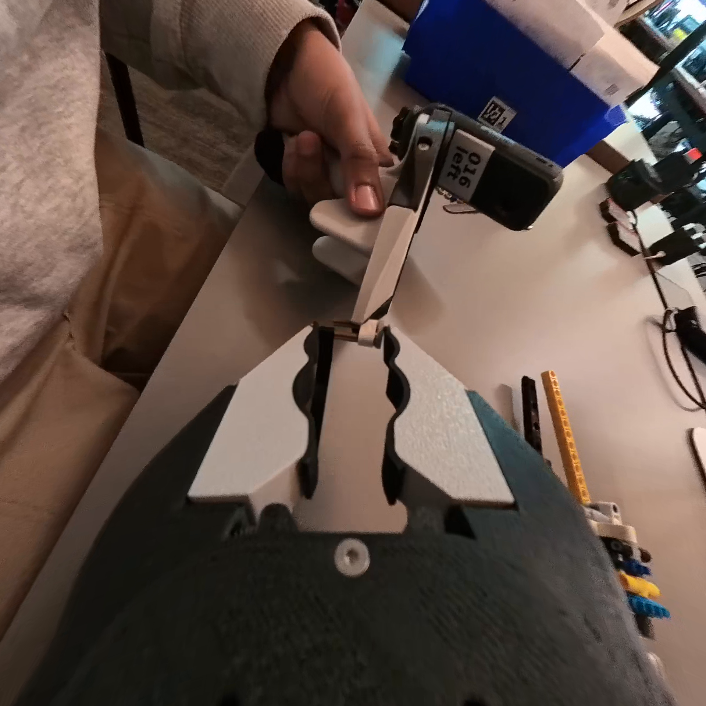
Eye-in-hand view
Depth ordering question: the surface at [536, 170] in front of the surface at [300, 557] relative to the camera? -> no
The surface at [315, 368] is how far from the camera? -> 0.155 meters
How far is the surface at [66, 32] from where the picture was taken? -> 0.148 meters
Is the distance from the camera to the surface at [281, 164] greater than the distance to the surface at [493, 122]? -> no
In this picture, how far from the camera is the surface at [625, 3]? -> 0.426 meters
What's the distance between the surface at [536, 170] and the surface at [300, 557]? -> 0.248 meters
